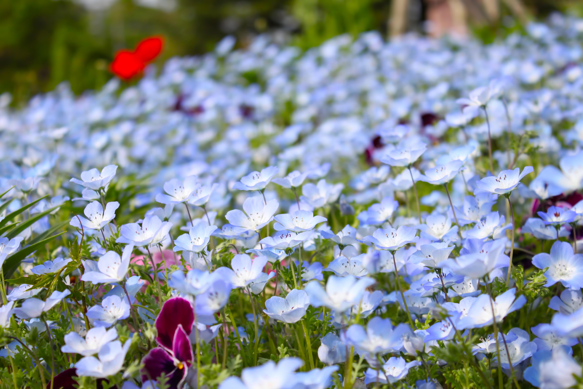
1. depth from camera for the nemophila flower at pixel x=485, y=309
23.2 centimetres
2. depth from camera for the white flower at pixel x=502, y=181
27.4 centimetres
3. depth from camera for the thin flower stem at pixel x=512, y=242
25.9 centimetres
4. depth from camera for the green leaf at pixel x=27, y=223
29.3 centimetres
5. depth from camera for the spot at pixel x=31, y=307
23.5 centimetres
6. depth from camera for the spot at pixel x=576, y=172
23.8 centimetres
